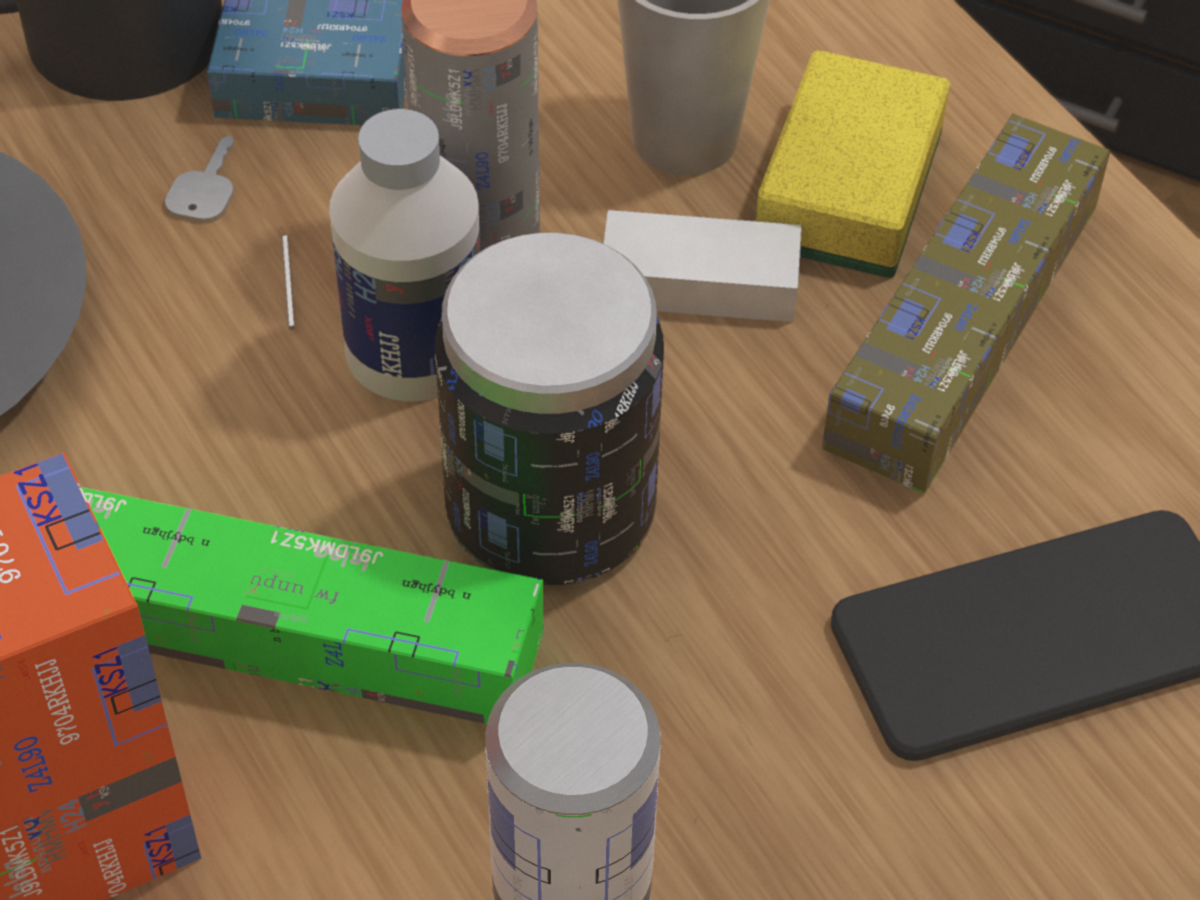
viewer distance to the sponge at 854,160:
997 millimetres
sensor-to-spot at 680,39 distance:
963 millimetres
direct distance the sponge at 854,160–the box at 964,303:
93 millimetres
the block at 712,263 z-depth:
975 millimetres
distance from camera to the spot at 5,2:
1064 millimetres
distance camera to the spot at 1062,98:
2048 millimetres
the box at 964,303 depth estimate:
942 millimetres
